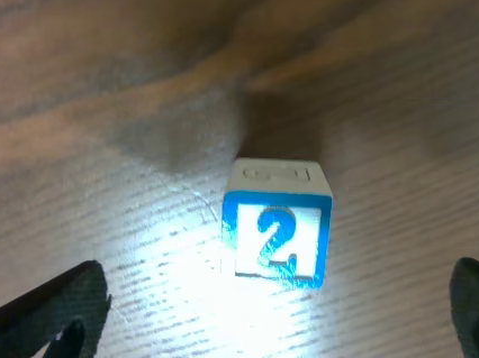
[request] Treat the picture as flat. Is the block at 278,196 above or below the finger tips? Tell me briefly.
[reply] In the picture, the block at 278,196 is above the finger tips.
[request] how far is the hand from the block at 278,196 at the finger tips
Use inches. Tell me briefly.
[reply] The block at 278,196 is located 0.9in from the end effector's fingertips.
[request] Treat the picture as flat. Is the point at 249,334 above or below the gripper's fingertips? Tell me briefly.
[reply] In the picture, the point at 249,334 is below the gripper's fingertips.
